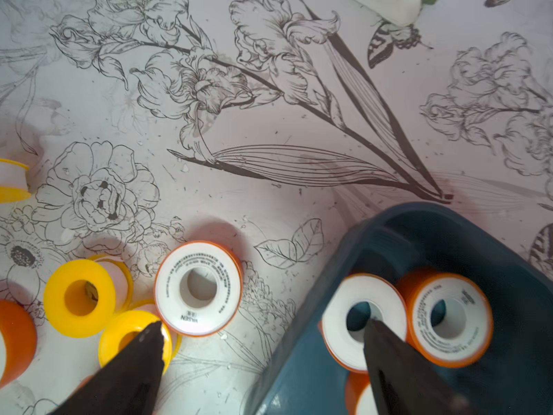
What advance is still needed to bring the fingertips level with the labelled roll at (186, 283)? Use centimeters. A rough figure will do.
9
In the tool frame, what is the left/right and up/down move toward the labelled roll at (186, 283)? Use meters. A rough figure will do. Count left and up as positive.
[0.07, -0.06]
